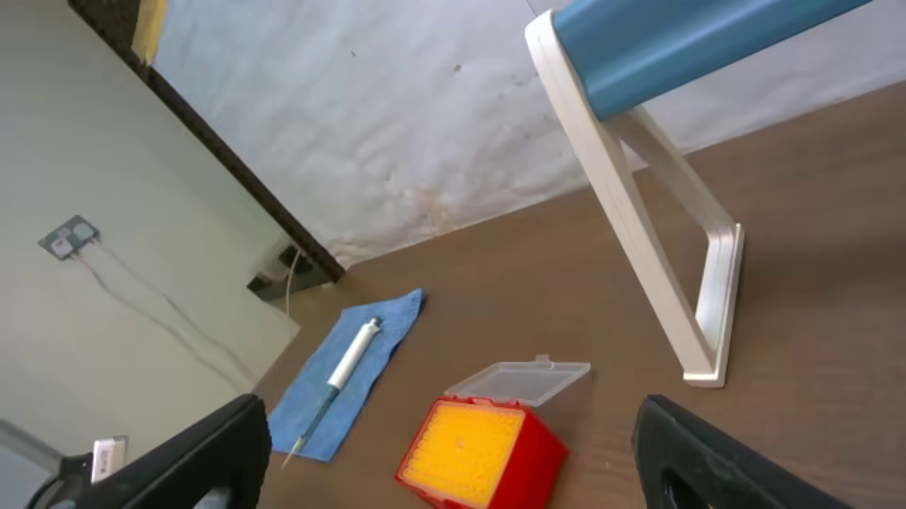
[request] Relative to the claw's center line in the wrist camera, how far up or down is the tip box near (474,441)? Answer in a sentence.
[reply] The tip box near (474,441) is 24 centimeters down.
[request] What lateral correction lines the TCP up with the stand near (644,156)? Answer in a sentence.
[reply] My estimate is 15 centimeters to the right.
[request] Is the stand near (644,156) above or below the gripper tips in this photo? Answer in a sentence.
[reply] The stand near (644,156) appears above the gripper tips in the photo.
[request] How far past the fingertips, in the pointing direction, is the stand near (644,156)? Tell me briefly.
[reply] 29 centimeters along the approach axis.
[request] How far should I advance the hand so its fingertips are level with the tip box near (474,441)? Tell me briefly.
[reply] Approx. 20 centimeters.
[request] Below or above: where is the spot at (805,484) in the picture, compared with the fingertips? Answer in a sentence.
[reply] In the picture, the spot at (805,484) is below the fingertips.
